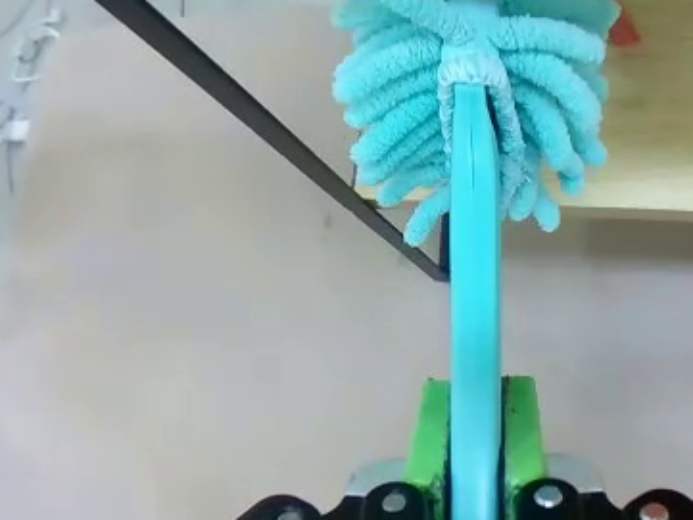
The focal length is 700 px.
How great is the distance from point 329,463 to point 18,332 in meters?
0.302

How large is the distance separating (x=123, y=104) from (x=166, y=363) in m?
0.223

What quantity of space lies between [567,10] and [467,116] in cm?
3.0

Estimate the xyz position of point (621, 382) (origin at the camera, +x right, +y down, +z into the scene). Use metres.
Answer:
(0.159, 0.074, 0.379)

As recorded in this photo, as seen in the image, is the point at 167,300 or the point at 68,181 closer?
the point at 167,300

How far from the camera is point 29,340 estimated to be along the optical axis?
54.2 centimetres

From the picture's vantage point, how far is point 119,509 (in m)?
0.480

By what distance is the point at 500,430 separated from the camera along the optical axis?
118 millimetres

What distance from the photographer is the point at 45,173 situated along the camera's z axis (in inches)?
22.64

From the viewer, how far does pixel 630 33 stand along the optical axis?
25.5 cm

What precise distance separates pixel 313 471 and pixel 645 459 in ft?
0.677

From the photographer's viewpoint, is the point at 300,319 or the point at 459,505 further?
the point at 300,319

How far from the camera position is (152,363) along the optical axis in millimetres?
494

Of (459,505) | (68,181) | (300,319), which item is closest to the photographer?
(459,505)

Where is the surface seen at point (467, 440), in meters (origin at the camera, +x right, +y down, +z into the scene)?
(0.021, 0.032, 0.117)

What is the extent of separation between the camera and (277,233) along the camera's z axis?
479 millimetres

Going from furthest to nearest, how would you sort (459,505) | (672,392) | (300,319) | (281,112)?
(281,112) > (300,319) > (672,392) > (459,505)

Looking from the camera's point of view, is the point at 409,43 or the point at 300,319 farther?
the point at 300,319

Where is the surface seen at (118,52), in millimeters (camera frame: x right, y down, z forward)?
(-206, -179, 574)

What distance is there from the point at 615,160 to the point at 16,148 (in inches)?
76.60

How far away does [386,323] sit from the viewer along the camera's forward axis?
1.436 ft

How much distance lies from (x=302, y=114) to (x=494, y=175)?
382 millimetres

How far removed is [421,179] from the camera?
0.148 metres
